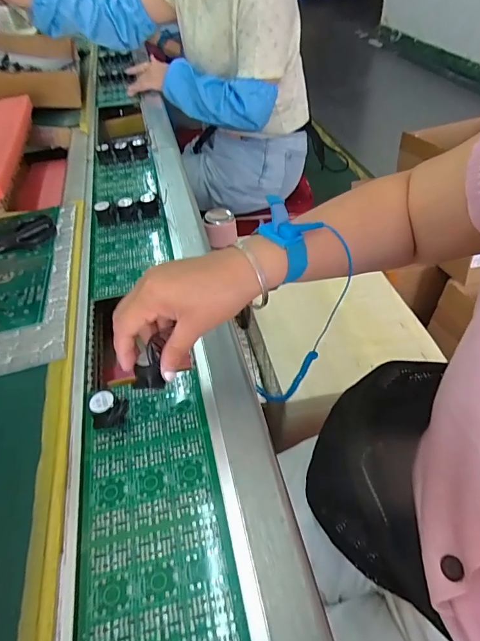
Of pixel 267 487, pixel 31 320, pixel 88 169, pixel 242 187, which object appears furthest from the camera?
pixel 242 187

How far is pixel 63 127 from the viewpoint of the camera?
830mm

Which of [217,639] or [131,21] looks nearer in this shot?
[217,639]

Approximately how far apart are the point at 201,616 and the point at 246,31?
0.963 meters

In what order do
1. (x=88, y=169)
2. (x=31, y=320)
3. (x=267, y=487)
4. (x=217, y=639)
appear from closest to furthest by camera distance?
(x=217, y=639), (x=267, y=487), (x=31, y=320), (x=88, y=169)

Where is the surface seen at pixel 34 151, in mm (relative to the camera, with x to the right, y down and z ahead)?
(-481, -396, 936)

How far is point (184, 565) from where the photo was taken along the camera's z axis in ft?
0.918

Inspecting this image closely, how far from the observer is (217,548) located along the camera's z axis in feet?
0.939

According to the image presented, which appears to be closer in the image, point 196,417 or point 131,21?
point 196,417

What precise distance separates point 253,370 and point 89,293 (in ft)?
1.255

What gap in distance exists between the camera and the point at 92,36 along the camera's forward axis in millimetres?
1089

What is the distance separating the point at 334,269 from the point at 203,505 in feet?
0.757

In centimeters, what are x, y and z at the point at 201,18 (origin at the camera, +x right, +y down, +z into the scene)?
(-8.6, -68.2, 90.5)

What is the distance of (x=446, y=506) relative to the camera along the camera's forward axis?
0.271m

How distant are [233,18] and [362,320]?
674 mm

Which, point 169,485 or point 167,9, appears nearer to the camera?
point 169,485

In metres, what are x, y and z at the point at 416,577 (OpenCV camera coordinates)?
(0.146, 0.211, 0.330)

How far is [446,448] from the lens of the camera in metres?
0.271

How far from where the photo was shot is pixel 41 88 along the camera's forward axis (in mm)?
856

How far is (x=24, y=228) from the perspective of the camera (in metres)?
0.537

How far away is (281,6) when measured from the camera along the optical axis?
2.753ft

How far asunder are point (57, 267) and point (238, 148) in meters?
0.707

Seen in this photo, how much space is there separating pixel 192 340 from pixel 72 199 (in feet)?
1.394
